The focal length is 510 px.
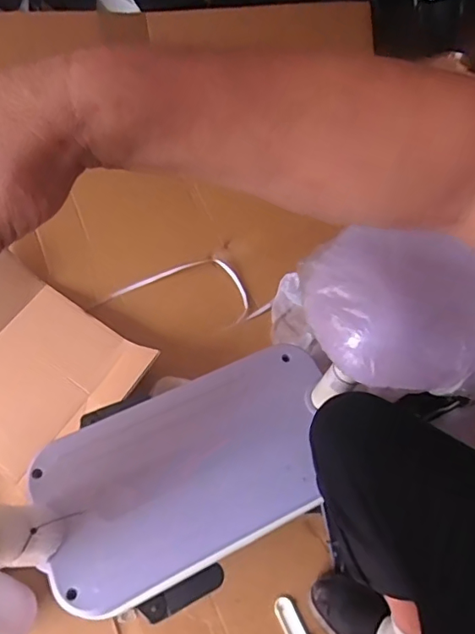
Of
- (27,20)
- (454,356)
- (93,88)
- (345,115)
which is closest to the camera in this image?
(93,88)

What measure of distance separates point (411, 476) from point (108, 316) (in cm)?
92.7

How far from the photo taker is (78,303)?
1.338m

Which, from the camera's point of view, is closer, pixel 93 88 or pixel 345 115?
pixel 93 88

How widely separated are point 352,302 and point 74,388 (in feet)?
2.872

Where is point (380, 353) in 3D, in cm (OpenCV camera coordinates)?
(14.8, 3.7, 53.1)

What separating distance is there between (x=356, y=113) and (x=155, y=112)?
0.326 feet

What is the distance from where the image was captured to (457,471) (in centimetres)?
65.5

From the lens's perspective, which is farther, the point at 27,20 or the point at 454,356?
the point at 27,20

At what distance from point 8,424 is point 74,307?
323 mm

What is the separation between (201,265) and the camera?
4.934ft

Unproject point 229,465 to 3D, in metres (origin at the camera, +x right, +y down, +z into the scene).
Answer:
(-0.013, 0.233, 0.815)

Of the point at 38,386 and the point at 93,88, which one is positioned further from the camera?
the point at 38,386

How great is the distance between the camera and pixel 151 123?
0.229 meters

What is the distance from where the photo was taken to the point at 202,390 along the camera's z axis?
2.800 feet

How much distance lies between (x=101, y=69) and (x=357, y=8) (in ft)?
7.032

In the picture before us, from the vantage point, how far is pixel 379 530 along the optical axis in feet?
2.127

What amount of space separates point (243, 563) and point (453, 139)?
3.131 ft

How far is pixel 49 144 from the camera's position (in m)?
0.217

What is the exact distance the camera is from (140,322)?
54.81 inches

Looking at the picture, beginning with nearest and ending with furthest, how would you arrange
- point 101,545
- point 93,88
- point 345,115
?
1. point 93,88
2. point 345,115
3. point 101,545

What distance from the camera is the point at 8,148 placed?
211mm

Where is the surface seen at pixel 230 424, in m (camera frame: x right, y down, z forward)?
(-0.012, 0.173, 0.829)
